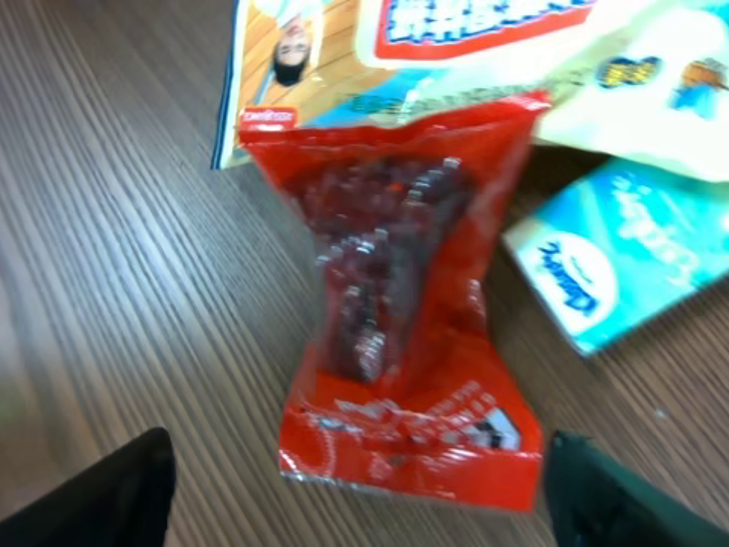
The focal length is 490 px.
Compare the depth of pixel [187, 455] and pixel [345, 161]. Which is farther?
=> pixel [187, 455]
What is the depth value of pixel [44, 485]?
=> 27.8 centimeters
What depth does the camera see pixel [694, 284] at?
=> 16.4 centimeters
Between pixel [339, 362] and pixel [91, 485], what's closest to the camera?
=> pixel [91, 485]
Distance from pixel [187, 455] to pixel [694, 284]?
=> 23.5 centimeters
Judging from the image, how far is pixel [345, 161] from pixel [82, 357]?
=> 20.4 centimeters
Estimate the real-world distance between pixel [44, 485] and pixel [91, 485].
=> 27.0 centimeters
